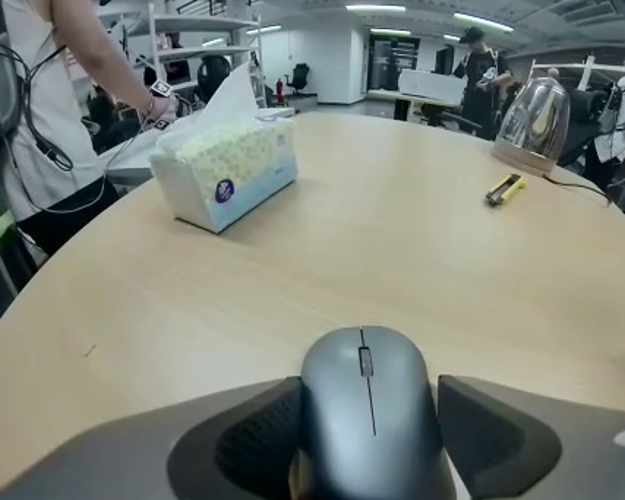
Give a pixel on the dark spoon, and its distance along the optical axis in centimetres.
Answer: I don't see any dark spoon in this image.
mouse visible?
Answer: Yep
